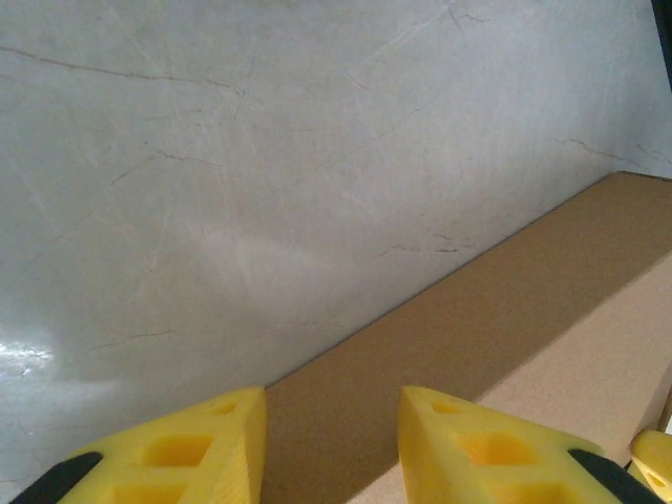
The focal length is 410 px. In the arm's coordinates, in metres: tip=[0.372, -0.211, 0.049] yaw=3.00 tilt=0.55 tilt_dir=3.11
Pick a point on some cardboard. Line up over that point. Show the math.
Cardboard: at (549, 330)
Going straight down, the gripper lands at: (280, 346)
Gap right in the image ≈ 0.063 m
Gap up in the image ≈ 0.006 m
Image right, in the arm's axes = (cos(yaw), sin(yaw)) = (cos(3.00), sin(3.00)) = (-0.990, 0.141)
Image up, in the arm's axes = (-sin(yaw), cos(yaw)) = (-0.141, -0.990)
Move = gap right * image right + gap up * image up = 0.063 * (-0.990, 0.141) + 0.006 * (-0.141, -0.990) = (-0.063, 0.003) m
Goal = tip + move = (0.372, -0.211) + (-0.063, 0.003) = (0.309, -0.208) m
Length of the move = sqrt((-0.063)^2 + 0.003^2) = 0.063 m
Lined up before moving (within 0.02 m)? 0.063 >= 0.02, so no
